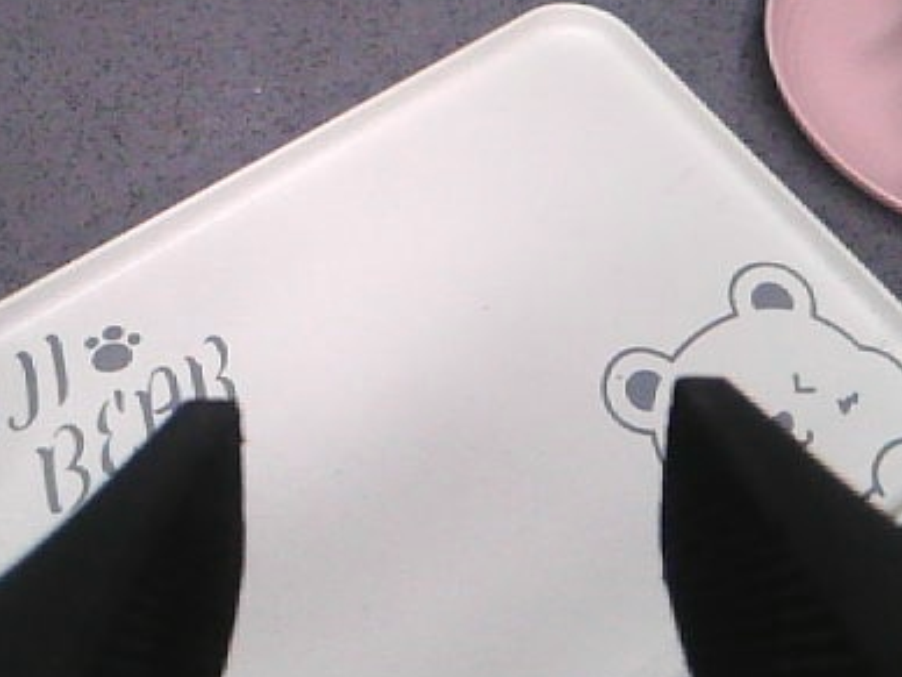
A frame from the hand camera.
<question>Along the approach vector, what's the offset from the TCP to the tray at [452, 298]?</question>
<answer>0.311m in the pointing direction.</answer>
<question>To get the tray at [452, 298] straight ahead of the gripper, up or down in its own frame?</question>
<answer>Move the gripper down.</answer>
